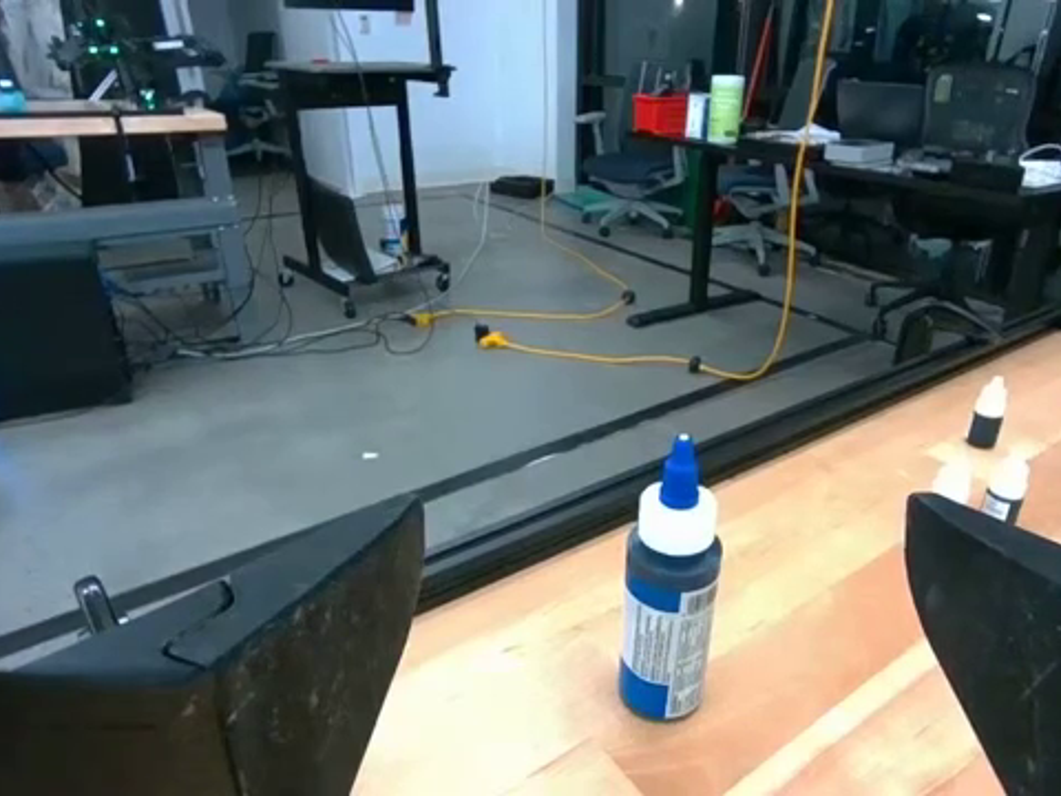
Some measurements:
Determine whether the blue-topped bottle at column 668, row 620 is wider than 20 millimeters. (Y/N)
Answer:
Y
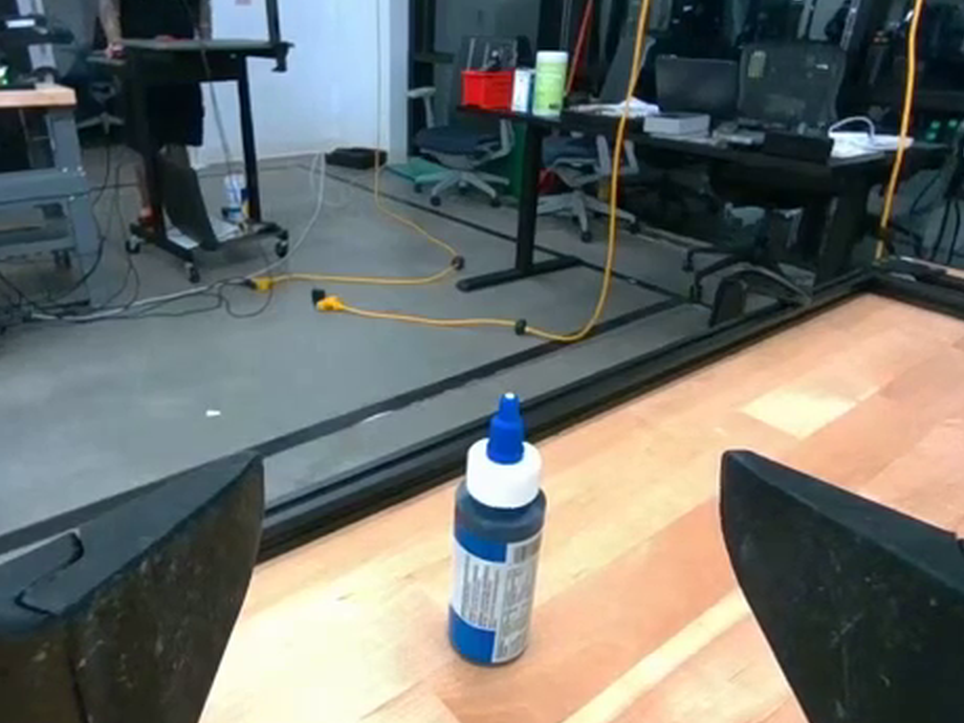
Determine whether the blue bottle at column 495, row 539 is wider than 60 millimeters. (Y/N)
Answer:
N
